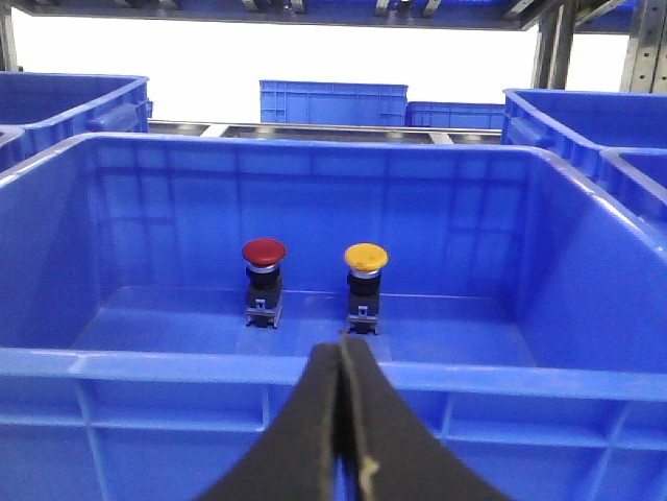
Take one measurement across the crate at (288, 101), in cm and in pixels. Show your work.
Physical span ≈ 34.5 cm
Opposite edges: (261, 101), (406, 106)
Apparent span = √((406 − 261)² + (106 − 101)²) = 145 px
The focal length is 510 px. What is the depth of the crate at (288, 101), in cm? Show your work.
Depth = focal length × physical span ÷ apparent span = 510 × 34.5 ÷ 145 = 121.3 cm
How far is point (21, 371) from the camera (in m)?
0.182
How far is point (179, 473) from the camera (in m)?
0.207
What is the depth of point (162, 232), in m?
0.480
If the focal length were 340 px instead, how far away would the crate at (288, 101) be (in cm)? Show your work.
Depth = focal length × physical span ÷ apparent span = 340 × 34.5 ÷ 145 = 80.9 cm
